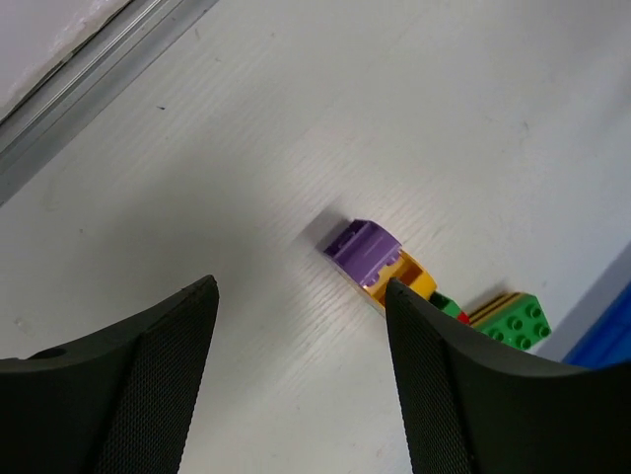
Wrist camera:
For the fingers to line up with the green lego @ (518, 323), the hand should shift 145 millimeters right.
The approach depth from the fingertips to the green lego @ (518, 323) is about 43 millimeters.
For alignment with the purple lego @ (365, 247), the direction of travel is right.
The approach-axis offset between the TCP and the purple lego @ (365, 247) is 50 millimeters.
